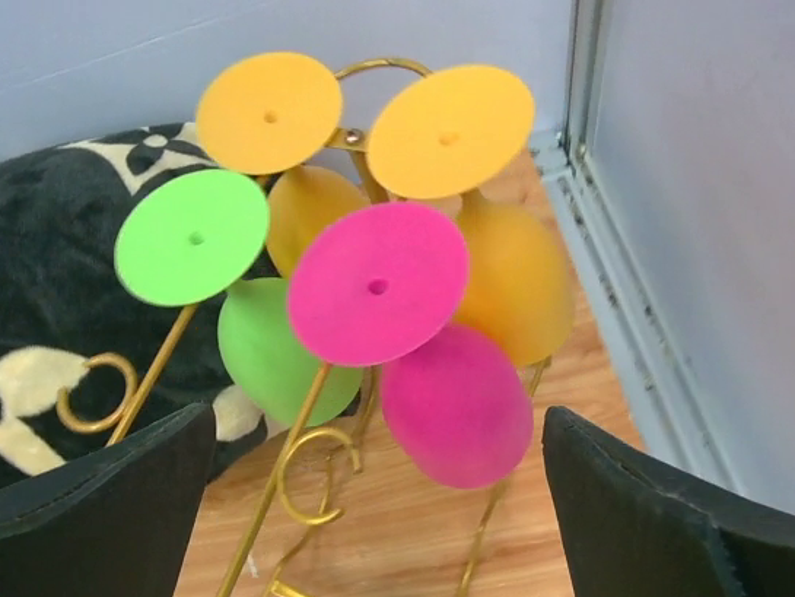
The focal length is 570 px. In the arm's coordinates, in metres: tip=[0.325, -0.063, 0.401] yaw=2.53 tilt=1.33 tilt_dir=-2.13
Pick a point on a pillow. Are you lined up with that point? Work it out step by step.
Pillow: pixel (34, 302)
Spot straight below the gripper: (486, 564)
Gap right in the picture ≈ -0.296 m
Gap up in the picture ≈ 0.159 m
Picture right, in the arm's axes = (cos(yaw), sin(yaw)) = (cos(2.53), sin(2.53)) = (-0.819, 0.574)
Picture up, in the arm's axes = (-sin(yaw), cos(yaw)) = (-0.574, -0.819)
Move = gap right × picture right + gap up × picture up = -0.296 × (-0.819, 0.574) + 0.159 × (-0.574, -0.819) = (0.151, -0.300) m
Goal = tip + move = (0.325, -0.063) + (0.151, -0.300) = (0.476, -0.363) m
Distance to move = √(0.151² + (-0.300)²) = 0.336 m
Lined up (within 0.02 m)? 0.336 ≥ 0.02, so no
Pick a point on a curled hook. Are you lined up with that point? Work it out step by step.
Curled hook: pixel (66, 412)
Spot straight below the gripper: (486, 564)
Gap right in the picture ≈ -0.279 m
Gap up in the picture ≈ 0.088 m
Picture right, in the arm's axes = (cos(yaw), sin(yaw)) = (cos(2.53), sin(2.53)) = (-0.819, 0.574)
Picture up, in the arm's axes = (-sin(yaw), cos(yaw)) = (-0.574, -0.819)
Move = gap right × picture right + gap up × picture up = -0.279 × (-0.819, 0.574) + 0.088 × (-0.574, -0.819) = (0.178, -0.232) m
Goal = tip + move = (0.325, -0.063) + (0.178, -0.232) = (0.503, -0.295) m
Distance to move = √(0.178² + (-0.232)²) = 0.292 m
Lined up (within 0.02 m)? 0.292 ≥ 0.02, so no
